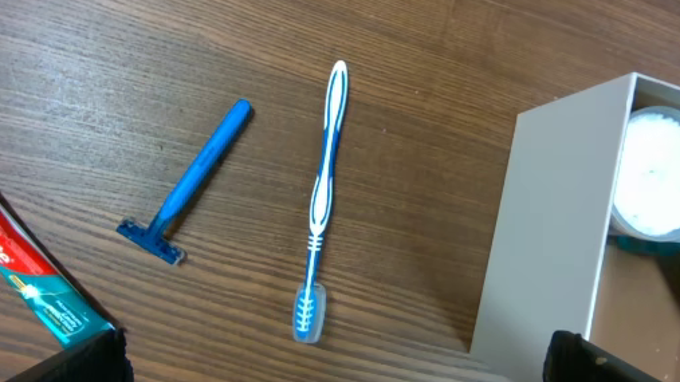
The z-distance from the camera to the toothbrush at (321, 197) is 11.3 inches.
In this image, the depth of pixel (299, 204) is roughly 11.6 inches.
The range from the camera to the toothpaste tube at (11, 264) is 9.6 inches.
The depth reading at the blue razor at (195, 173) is 10.5 inches.
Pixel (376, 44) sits 12.2 inches from the camera.
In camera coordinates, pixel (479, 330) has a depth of 12.1 inches.
